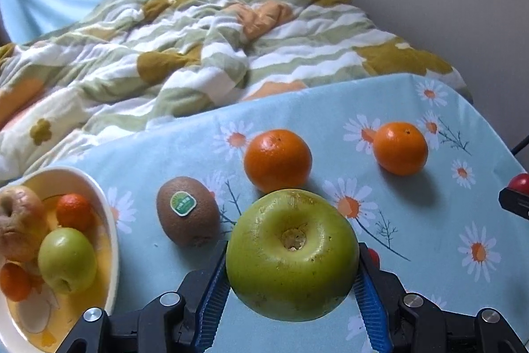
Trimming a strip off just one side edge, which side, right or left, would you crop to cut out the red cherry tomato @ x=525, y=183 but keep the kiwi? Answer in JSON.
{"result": "right"}
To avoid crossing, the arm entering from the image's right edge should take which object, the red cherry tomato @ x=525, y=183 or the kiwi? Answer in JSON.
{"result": "the red cherry tomato"}
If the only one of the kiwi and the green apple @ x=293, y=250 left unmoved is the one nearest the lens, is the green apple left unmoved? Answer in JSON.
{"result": "yes"}
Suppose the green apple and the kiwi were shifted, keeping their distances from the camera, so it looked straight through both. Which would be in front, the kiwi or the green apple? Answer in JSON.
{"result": "the green apple"}
